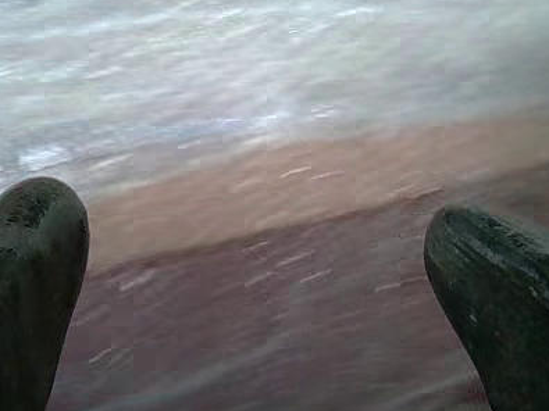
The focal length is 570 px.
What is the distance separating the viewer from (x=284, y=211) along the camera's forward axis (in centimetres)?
27.3

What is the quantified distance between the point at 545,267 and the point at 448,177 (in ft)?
0.77

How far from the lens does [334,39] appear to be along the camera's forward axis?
267 mm

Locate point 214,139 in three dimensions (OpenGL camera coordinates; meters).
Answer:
(-0.025, 0.027, -0.224)

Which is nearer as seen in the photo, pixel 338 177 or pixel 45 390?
pixel 45 390

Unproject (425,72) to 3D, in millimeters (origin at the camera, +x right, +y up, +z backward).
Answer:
(70, 62, -266)

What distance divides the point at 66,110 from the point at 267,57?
0.09 m

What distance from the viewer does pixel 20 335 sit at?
69mm

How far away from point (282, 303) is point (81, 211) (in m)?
0.24

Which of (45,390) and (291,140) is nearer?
(45,390)

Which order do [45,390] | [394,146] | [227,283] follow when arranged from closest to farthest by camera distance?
[45,390]
[394,146]
[227,283]

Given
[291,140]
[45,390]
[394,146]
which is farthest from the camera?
[394,146]

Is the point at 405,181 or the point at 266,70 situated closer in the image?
the point at 266,70

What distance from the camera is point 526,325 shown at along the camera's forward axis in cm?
7.6

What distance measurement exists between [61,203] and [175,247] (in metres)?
0.18

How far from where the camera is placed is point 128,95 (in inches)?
8.91

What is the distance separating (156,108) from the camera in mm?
223

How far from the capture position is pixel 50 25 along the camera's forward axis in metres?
0.26

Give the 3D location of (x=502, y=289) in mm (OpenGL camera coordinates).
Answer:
(32, -12, -81)

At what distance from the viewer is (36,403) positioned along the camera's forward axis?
0.251 ft

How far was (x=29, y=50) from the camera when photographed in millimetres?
240

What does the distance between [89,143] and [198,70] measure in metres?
0.06

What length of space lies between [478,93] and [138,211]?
6.66 inches
